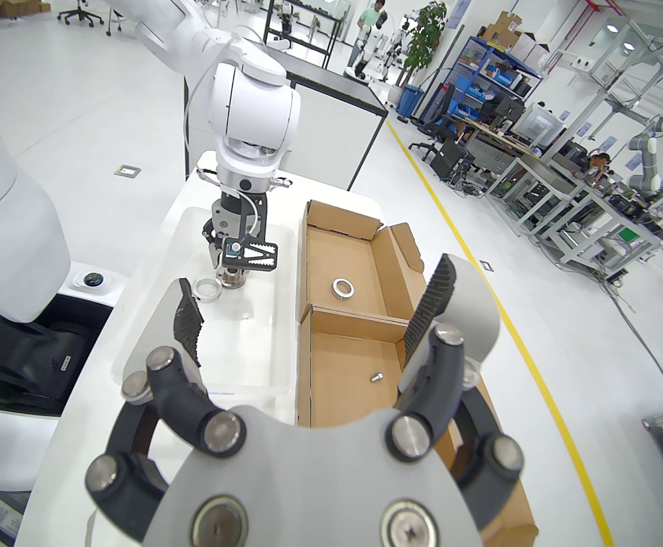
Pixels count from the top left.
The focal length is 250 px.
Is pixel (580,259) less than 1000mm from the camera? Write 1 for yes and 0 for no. 0
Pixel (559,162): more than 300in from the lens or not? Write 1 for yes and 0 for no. 0
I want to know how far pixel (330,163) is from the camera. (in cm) Around 109.6cm.
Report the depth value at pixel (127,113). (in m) Pixel (127,113) sits about 2.138m away.
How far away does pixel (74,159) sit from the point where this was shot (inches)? It's about 62.6in away.
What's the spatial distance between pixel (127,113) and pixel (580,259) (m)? That's roughly 5.386m.
